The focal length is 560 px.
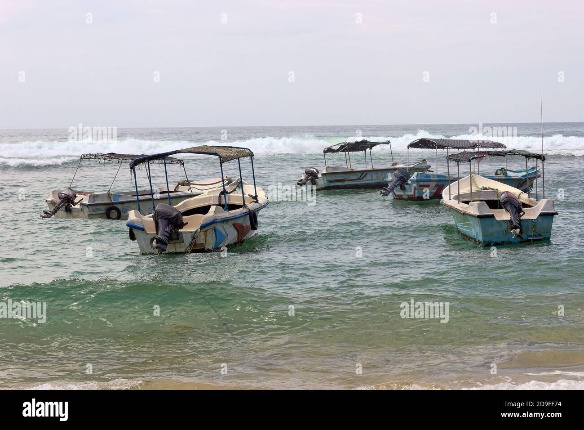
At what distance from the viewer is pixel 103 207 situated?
18.0 metres

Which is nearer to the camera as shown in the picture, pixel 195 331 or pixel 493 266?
pixel 195 331

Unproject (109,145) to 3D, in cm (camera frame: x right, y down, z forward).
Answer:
(-1768, -678, 5403)

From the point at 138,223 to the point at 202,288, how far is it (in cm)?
319

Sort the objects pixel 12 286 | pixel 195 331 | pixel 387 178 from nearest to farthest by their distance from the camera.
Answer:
1. pixel 195 331
2. pixel 12 286
3. pixel 387 178

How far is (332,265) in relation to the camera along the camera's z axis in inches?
460

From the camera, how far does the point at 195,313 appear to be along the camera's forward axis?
9.00 meters

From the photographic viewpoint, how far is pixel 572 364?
6492 mm

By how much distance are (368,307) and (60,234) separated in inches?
419

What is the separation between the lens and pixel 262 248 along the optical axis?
538 inches

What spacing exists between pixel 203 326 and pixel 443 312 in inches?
144

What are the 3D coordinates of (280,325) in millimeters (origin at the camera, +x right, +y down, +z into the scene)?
(-171, 1649, 8320)

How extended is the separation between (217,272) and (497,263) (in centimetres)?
566

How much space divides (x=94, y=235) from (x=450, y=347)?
37.8ft

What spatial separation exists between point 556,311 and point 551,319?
1.30 feet

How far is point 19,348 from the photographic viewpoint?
781cm

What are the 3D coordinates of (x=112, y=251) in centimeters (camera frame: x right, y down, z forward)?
(-437, 89, 1359)

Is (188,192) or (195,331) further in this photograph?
(188,192)

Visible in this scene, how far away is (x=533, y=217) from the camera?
1277cm

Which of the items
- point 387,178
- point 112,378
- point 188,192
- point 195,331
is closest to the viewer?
point 112,378

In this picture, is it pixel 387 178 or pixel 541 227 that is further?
pixel 387 178

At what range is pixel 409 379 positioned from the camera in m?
6.27
